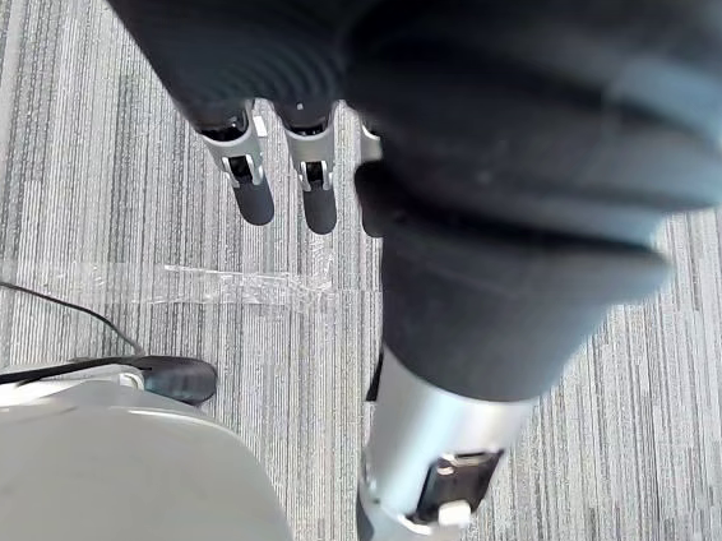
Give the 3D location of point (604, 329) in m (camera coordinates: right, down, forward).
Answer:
(0.534, 0.131, 0.834)

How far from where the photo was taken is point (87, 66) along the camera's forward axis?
55.5 cm

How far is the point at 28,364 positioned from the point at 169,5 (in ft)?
2.008

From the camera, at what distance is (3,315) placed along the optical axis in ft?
1.610

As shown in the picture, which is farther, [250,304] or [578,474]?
[578,474]

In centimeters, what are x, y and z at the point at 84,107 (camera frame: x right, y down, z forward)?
(-37.5, -22.0, 54.7)

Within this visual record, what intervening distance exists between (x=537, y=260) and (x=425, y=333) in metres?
0.021

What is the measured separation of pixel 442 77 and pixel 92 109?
659 mm

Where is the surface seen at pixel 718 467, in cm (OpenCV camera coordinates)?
(92.6, 51.0, 94.9)

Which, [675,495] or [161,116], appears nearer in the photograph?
[161,116]

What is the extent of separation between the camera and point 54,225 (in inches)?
20.41

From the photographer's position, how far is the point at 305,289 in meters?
0.606

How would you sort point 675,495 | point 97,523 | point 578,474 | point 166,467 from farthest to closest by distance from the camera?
point 675,495
point 578,474
point 166,467
point 97,523

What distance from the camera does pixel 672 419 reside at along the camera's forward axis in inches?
35.32

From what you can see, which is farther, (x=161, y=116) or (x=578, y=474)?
(x=578, y=474)

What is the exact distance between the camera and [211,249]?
0.570 m

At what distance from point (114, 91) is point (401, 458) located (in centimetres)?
66.2

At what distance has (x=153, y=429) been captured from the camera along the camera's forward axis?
0.170 m

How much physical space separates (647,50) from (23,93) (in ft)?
2.332

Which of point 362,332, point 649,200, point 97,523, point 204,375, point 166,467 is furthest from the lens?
point 362,332

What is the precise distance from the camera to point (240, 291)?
574 millimetres

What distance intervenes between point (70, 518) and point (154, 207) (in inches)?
20.05

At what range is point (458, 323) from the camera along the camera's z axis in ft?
0.189
